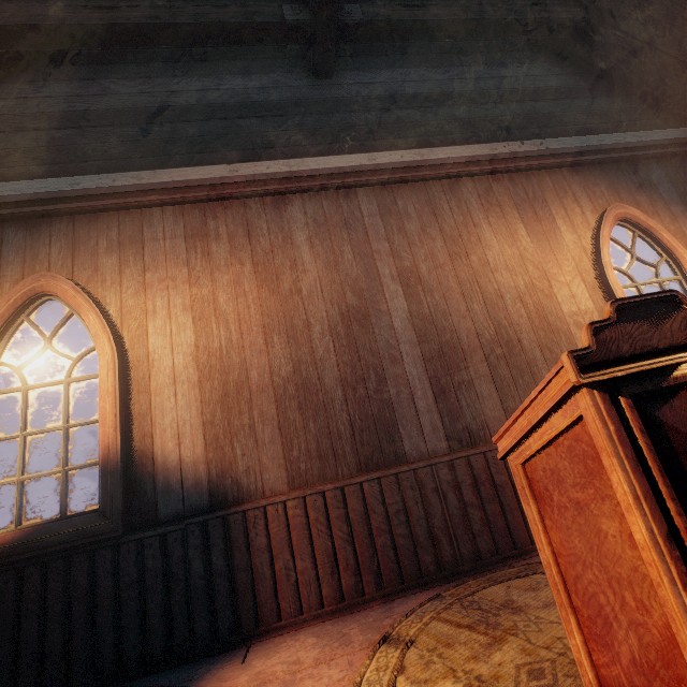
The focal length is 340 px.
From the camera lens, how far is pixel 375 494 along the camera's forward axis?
9.08ft

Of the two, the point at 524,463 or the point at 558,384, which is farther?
the point at 524,463

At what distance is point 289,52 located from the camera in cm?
442

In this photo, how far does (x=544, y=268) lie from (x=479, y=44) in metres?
3.65

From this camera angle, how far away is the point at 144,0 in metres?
3.61

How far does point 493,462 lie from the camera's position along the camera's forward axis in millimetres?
2949

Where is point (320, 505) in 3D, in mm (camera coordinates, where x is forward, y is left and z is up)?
(2699, 181, -1269)

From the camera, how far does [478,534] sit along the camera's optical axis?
276cm

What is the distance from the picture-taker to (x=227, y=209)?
3.52 meters

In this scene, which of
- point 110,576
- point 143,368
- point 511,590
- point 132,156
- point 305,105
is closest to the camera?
point 511,590

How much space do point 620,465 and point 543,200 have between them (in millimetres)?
3997

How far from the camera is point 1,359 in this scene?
9.42 feet

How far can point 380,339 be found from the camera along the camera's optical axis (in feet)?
10.6

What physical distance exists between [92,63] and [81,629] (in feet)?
18.3

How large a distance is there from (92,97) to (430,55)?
4259mm

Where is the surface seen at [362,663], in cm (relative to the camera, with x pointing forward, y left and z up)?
(183, -10, -171)

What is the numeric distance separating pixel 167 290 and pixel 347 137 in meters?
2.70

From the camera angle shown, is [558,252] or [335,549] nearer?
[335,549]

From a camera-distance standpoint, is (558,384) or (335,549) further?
(335,549)

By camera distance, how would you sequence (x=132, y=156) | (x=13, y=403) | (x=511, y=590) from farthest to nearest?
(x=13, y=403)
(x=132, y=156)
(x=511, y=590)

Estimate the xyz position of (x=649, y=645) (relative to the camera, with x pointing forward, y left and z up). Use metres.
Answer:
(0.99, -0.88, -0.87)

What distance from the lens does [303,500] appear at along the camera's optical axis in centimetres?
270

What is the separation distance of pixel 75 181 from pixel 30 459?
18.6m
